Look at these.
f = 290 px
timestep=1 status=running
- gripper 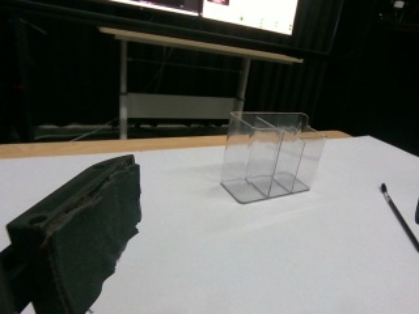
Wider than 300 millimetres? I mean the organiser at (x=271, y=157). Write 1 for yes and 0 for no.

0

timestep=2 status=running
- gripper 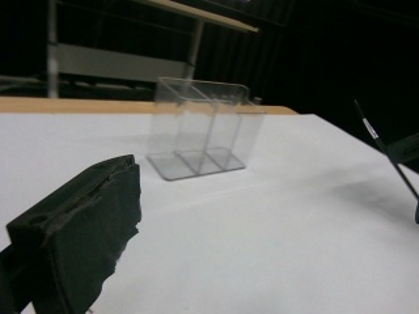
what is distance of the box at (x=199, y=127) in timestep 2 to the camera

Close to 310 millimetres.

